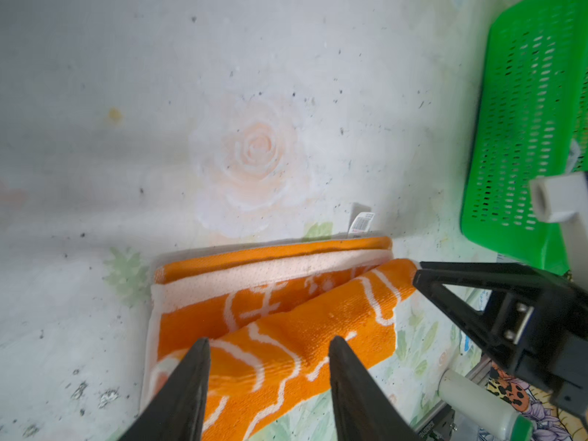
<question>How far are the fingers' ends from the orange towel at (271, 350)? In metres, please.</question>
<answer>0.059 m.</answer>
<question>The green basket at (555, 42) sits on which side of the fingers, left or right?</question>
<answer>Right.</answer>
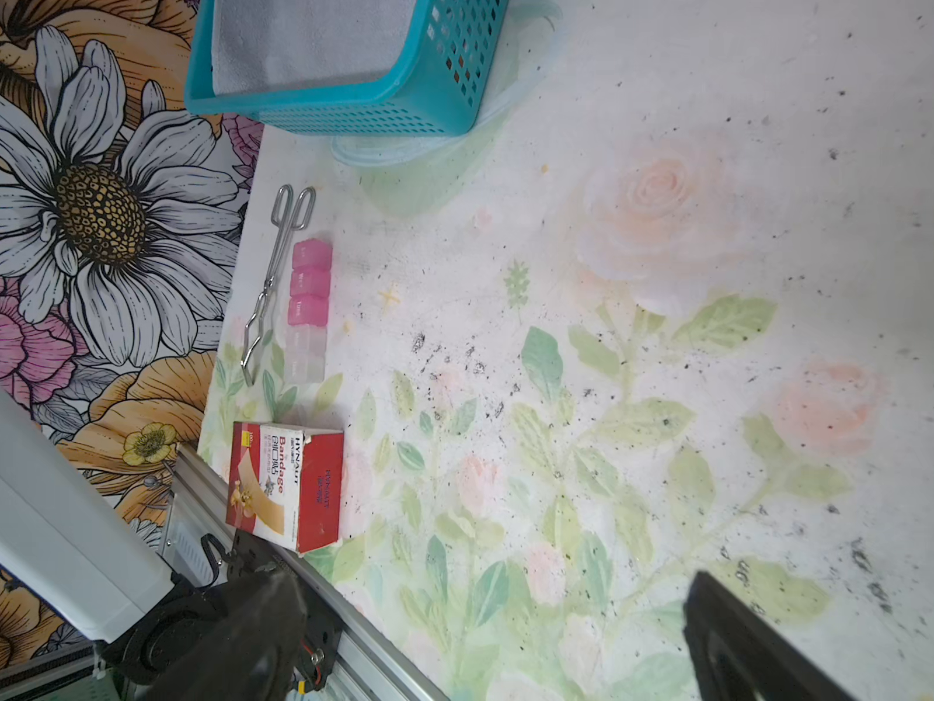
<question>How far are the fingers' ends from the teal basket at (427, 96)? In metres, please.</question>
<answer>0.296 m.</answer>
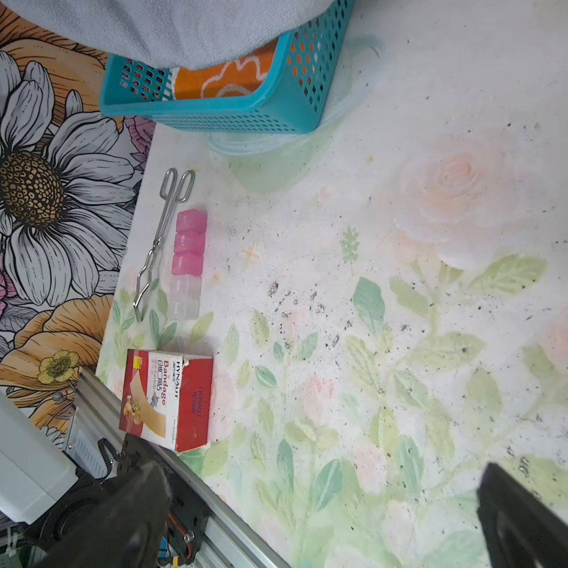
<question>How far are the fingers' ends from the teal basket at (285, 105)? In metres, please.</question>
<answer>0.306 m.</answer>
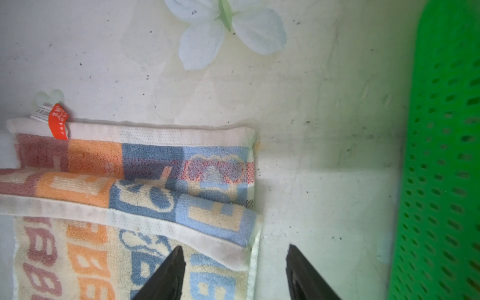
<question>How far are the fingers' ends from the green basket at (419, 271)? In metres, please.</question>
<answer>0.109 m.</answer>
